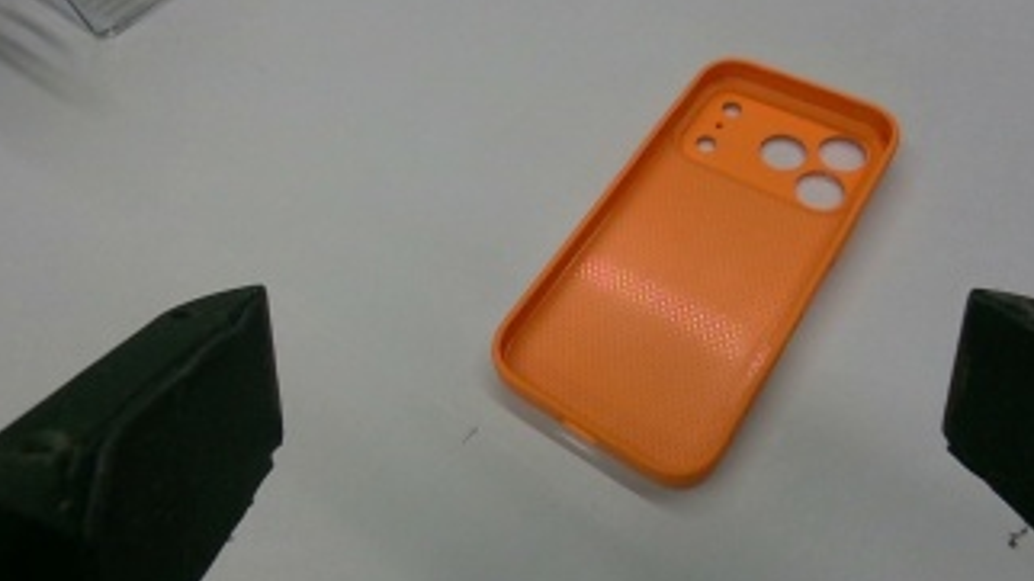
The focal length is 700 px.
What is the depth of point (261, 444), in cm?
7.9
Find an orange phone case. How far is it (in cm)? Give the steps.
Location: (647, 329)
Endpoints: (600, 199), (801, 313)
Size in the image = √((801 - 600)² + (313 - 199)²) = 231 px
True size ≈ 7.6 cm
Depth = focal length · true size / size in the image = 700 · 7.6 / 231 = 23.0 cm
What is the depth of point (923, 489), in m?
0.185
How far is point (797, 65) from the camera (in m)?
0.277
